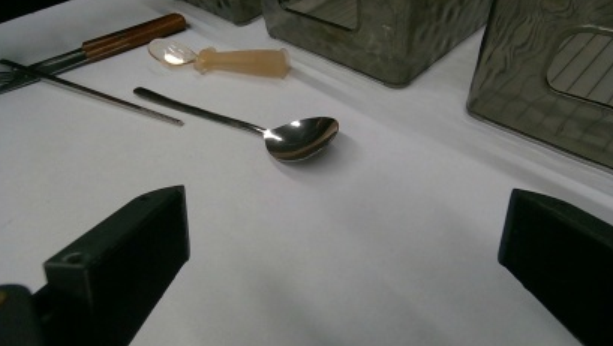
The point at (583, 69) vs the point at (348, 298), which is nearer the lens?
the point at (348, 298)
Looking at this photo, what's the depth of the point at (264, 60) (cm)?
24.4 centimeters
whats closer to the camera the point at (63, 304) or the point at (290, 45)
the point at (63, 304)
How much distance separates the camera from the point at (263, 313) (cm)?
13.2 centimeters
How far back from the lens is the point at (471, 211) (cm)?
15.1 centimeters
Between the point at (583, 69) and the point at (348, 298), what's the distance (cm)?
20.6 centimeters
